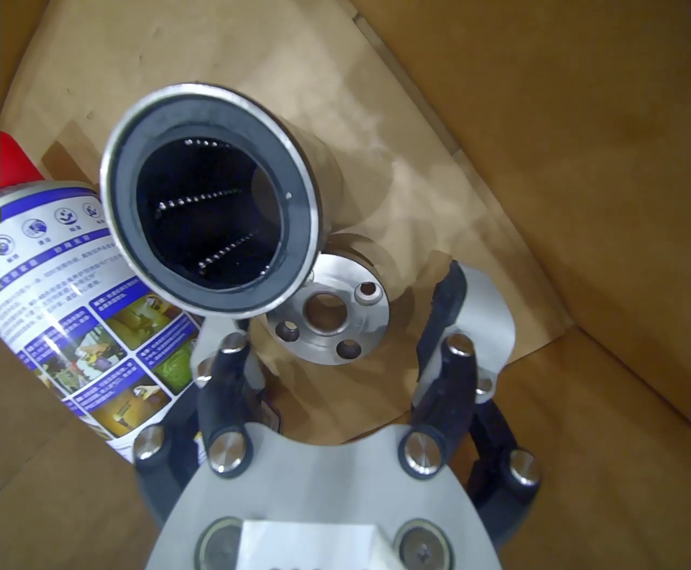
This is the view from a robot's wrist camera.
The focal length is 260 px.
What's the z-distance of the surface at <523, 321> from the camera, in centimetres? 13.2 cm.
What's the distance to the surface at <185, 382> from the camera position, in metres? 0.109 m.
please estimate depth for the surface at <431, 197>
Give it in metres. 0.116 m.
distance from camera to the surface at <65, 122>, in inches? 4.7 in.
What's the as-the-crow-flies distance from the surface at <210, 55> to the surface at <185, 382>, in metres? 0.140 m.
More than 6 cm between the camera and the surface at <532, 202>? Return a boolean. True
